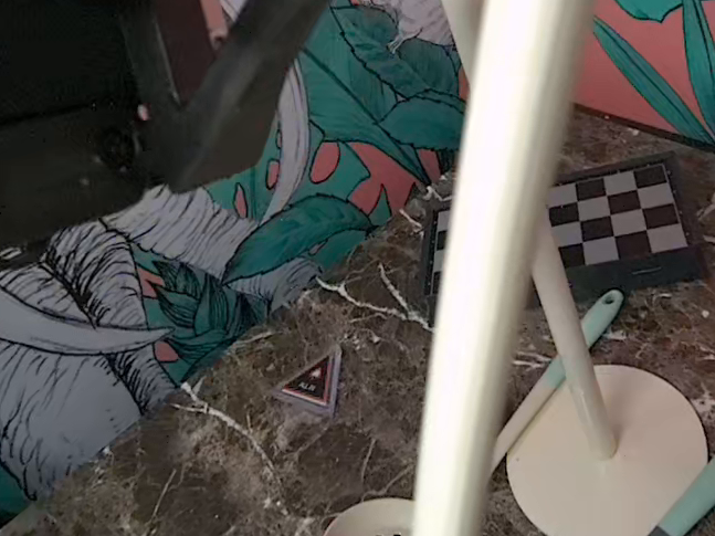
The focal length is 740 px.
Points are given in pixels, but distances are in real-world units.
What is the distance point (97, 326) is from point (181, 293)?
0.270 ft

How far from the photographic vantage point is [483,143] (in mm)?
59

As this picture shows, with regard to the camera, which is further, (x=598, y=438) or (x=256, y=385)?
(x=256, y=385)

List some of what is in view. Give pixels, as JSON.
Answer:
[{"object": "checkerboard tile", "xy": [569, 221]}]

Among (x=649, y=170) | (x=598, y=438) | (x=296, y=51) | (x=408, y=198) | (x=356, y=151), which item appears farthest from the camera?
(x=408, y=198)

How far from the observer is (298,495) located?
616mm

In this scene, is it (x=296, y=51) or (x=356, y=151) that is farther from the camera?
(x=356, y=151)

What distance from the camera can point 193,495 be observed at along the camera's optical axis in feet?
2.155

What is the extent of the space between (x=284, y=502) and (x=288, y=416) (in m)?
0.078

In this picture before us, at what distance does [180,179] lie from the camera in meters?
0.146

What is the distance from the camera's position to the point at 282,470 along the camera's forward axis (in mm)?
638

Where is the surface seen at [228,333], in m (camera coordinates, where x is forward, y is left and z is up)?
(0.834, 0.134, -0.059)

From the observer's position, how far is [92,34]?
14.6 cm

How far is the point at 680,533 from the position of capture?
466 mm

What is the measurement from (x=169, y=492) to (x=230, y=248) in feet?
0.753

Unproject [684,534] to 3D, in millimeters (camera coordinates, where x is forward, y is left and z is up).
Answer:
(466, -204, -150)

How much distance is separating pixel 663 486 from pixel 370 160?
473mm

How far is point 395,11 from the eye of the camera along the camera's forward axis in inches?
31.51
